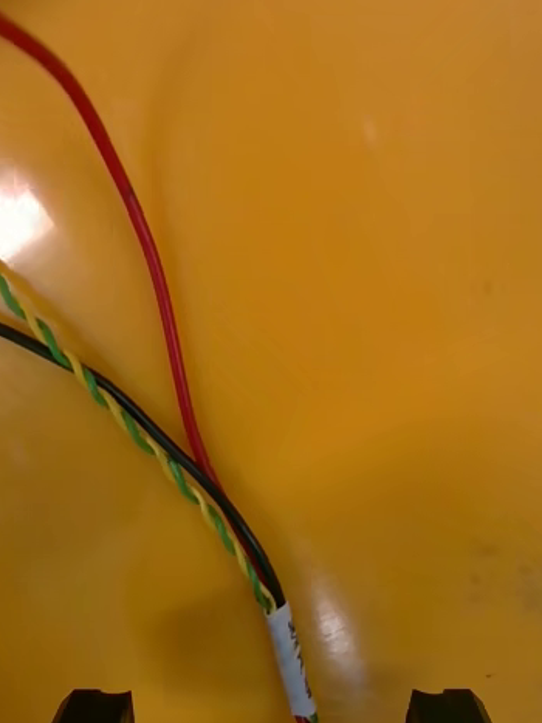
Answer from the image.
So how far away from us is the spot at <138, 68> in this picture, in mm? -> The distance between the lens and the spot at <138, 68> is 80 mm.
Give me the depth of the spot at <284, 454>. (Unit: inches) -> The estimated depth of the spot at <284, 454> from the camera is 3.8 in.
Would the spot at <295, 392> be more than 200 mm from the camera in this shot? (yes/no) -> no
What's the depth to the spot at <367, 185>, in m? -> The spot at <367, 185> lies at roughly 0.083 m from the camera.
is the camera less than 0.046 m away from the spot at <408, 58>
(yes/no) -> no
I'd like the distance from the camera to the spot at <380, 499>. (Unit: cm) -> The depth of the spot at <380, 499> is 9.8 cm.
